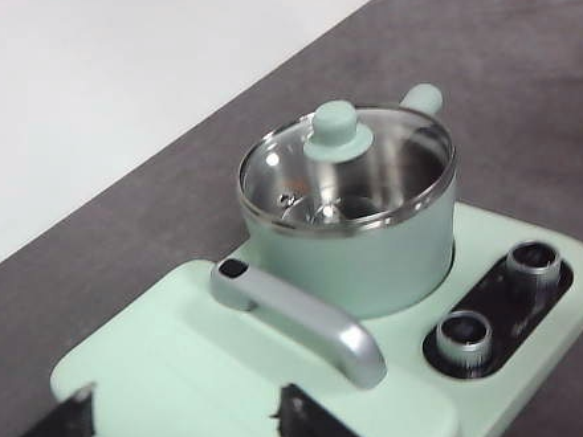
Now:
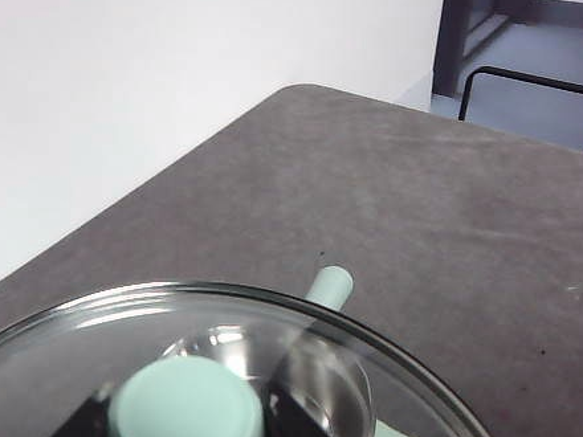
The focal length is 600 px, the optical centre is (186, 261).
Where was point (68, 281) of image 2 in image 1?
[185, 165]
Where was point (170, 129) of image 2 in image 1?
[274, 30]
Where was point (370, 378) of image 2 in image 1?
moved
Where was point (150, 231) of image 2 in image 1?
[258, 119]
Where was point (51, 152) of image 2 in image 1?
[164, 52]
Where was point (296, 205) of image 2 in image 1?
[400, 79]
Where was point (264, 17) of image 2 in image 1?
out of view
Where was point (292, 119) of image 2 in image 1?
[398, 11]
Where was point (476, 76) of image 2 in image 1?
out of view
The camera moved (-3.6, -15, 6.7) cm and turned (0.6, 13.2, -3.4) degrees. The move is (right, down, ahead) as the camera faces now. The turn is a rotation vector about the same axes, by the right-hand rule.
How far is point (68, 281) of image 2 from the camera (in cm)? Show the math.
In image 1: (185, 165)
Lens distortion: small
With the camera's turn undone = (185, 165) rotated by (-0.6, -13.2, 3.4) degrees = (50, 165)
Disparity in y = 165 - 281 = -116 px
Pixels from centre = 165 - 261 = -96 px
Depth = (focal length * move down - pixels from centre * move ahead) / disparity = (600 * (-15) - (-96) * 6.7) / (-116) = (-9000 - (-643.2)) / (-116) = -8356.8 / (-116) = 72.0 cm
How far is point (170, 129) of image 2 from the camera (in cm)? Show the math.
In image 1: (274, 30)
Lens distortion: small
With the camera's turn undone = (274, 30) rotated by (-0.6, -13.2, 3.4) degrees = (148, 41)
Disparity in y = 41 - 129 = -88 px
Pixels from centre = 41 - 261 = -220 px
Depth = (focal length * move down - pixels from centre * move ahead) / disparity = (600 * (-15) - (-220) * 6.7) / (-88) = (-9000 - (-1474)) / (-88) = -7526 / (-88) = 85.5 cm
